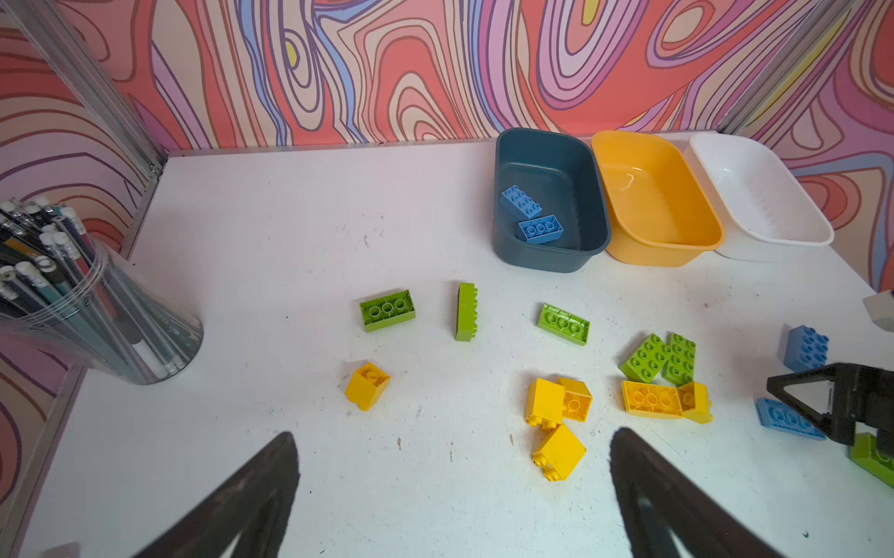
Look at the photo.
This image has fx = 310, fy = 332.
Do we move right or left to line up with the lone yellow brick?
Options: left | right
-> left
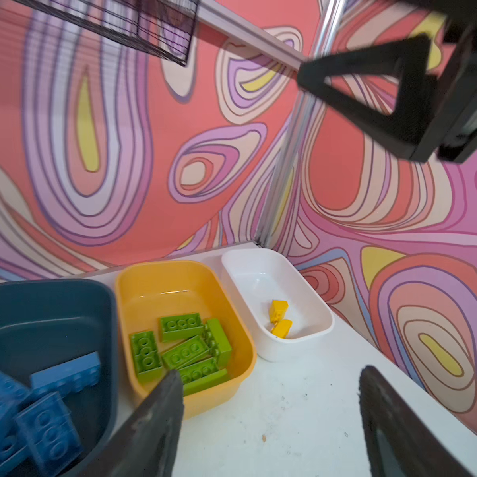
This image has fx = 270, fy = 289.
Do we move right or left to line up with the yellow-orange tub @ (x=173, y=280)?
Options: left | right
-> left
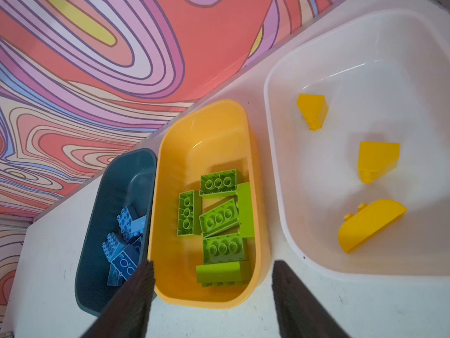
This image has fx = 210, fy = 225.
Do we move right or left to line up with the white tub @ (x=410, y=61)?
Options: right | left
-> right
